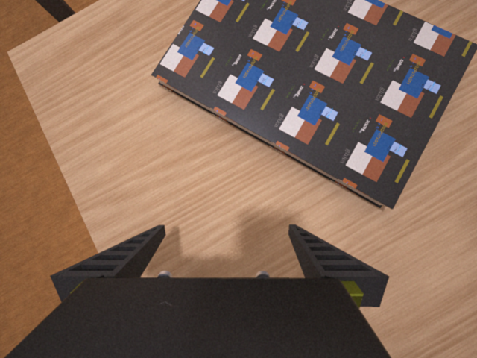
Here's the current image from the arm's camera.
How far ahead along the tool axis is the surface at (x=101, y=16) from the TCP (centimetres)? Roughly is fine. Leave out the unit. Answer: 9
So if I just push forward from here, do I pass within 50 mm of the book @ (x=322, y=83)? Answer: no
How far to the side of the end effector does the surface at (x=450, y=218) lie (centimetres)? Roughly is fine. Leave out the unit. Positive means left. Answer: -16
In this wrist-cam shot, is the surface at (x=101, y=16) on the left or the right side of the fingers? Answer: left
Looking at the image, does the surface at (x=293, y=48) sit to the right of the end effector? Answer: yes
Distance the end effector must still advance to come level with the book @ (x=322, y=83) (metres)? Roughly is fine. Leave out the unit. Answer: 0.04
